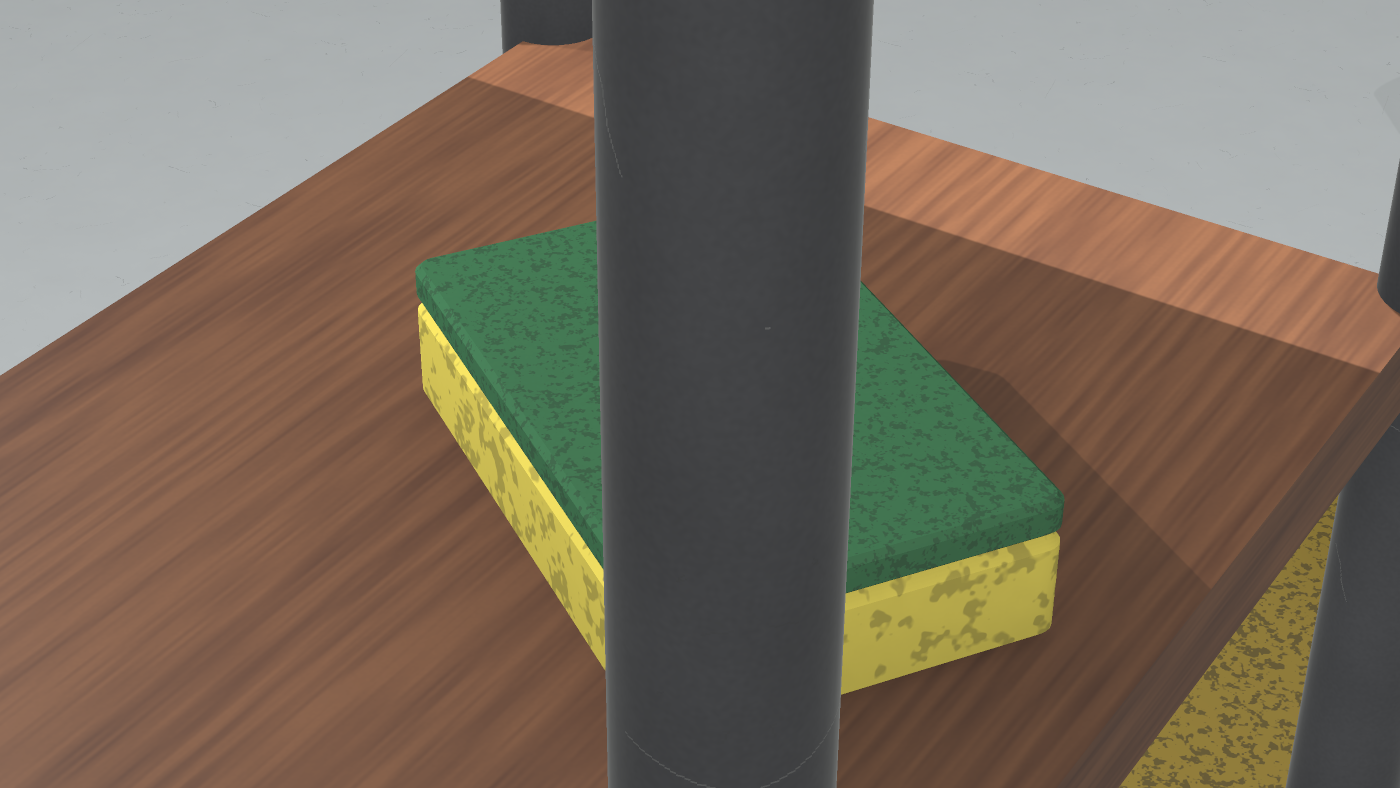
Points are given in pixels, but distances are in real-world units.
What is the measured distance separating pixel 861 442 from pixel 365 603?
0.074m

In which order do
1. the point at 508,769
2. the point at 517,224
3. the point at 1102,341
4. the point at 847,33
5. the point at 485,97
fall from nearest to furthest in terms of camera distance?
the point at 847,33 < the point at 508,769 < the point at 1102,341 < the point at 517,224 < the point at 485,97

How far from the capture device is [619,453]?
0.702ft

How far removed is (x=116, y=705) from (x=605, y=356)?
0.161 m

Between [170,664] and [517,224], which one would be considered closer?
[170,664]

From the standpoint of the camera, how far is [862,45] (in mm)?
194

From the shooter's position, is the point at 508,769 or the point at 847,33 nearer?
the point at 847,33

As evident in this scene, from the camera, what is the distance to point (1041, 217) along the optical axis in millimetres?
456

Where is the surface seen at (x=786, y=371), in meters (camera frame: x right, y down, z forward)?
(0.007, -0.002, 0.205)

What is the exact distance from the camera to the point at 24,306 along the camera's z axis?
7.806ft

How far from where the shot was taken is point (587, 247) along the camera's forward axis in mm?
399

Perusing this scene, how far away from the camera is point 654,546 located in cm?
21.6

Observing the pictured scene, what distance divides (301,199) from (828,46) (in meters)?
0.281

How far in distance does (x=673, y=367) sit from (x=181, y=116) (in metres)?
2.549

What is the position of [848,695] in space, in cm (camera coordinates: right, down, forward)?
(2.0, 4.1, 35.1)

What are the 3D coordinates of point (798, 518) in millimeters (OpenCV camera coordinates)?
(8, 10, 214)

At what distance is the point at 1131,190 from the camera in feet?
8.413

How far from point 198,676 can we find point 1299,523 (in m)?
0.170

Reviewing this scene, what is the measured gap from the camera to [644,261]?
20.0cm

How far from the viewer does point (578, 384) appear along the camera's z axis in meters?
0.369

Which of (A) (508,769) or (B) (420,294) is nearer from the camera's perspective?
(A) (508,769)

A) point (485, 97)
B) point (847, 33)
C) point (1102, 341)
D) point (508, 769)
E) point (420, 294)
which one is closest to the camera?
point (847, 33)
